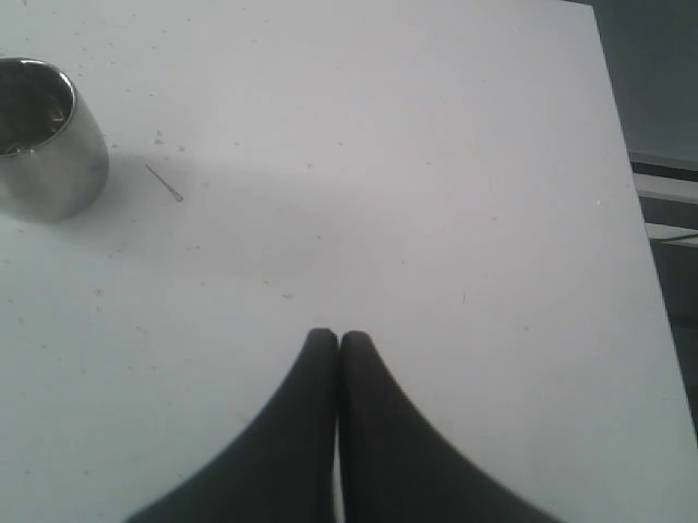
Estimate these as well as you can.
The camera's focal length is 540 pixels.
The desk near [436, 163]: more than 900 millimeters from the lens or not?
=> Nope.
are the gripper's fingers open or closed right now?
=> closed, or very nearly
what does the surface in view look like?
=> it's a pale, whitish tabletop with scuffs and small marks on it.
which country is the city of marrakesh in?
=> morocco
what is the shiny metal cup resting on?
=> the metal cup is on the white table.
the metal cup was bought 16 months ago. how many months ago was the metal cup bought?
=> it was bought 16 months ago.
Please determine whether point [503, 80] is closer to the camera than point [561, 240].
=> Nope.
